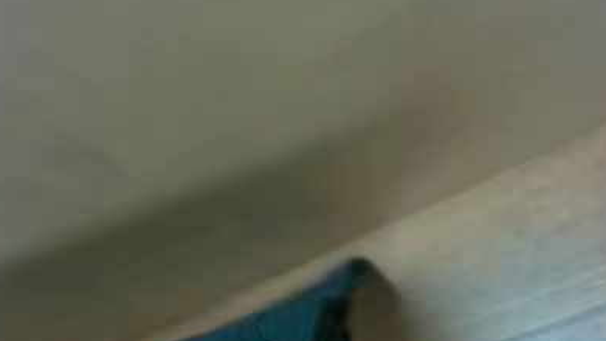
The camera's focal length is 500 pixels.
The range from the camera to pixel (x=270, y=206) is 0.506 metres.
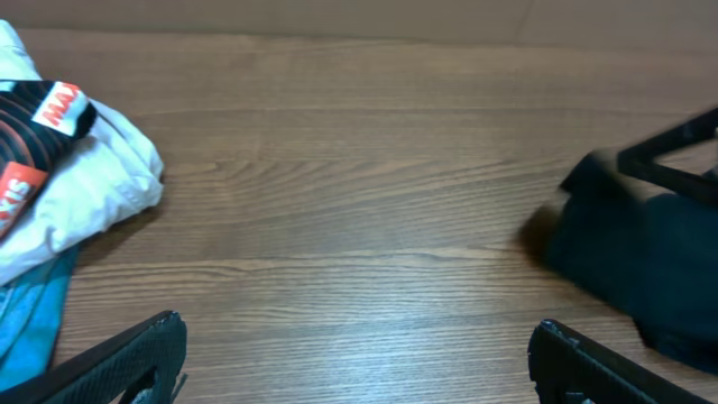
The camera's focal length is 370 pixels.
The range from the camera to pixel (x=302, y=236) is 0.379 metres.
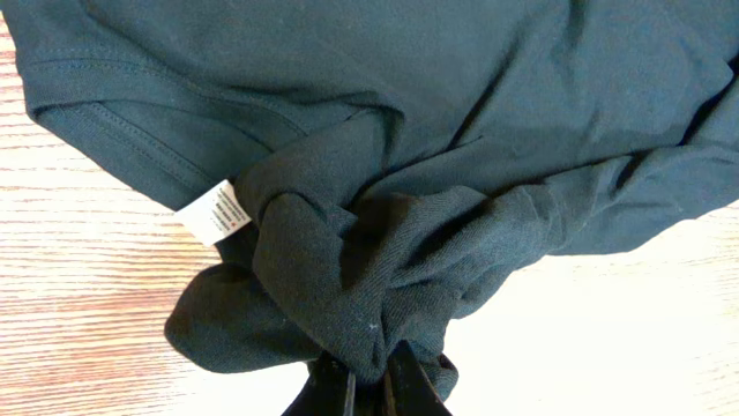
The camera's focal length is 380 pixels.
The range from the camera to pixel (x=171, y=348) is 0.217 metres.
